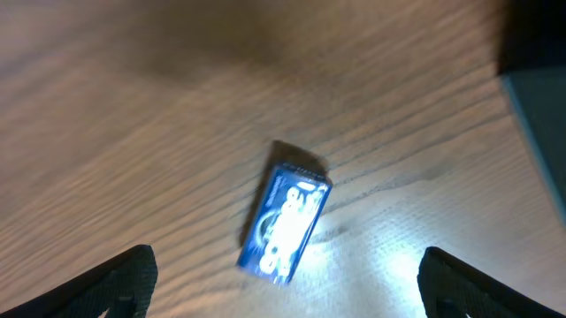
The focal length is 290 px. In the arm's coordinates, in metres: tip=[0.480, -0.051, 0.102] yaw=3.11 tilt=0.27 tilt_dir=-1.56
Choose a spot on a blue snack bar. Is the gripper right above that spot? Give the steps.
Blue snack bar: at (297, 189)
Where the gripper would land: (285, 187)
Offset right in the image: about 0.007 m
Offset up in the image: about -0.001 m
Image right, in the arm's axes = (cos(yaw), sin(yaw)) = (cos(3.11), sin(3.11)) = (-1.000, 0.032)
Image up, in the arm's axes = (-sin(yaw), cos(yaw)) = (-0.032, -1.000)
Move = offset right * image right + offset up * image up = 0.007 * (-1.000, 0.032) + (-0.001) * (-0.032, -1.000) = (-0.007, 0.001) m
Goal = tip + move = (0.480, -0.051) + (-0.007, 0.001) = (0.473, -0.050) m
Distance to move = sqrt((-0.007)^2 + 0.001^2) = 0.007 m
Lined up (within 0.02 m)? 0.007 < 0.02, so yes
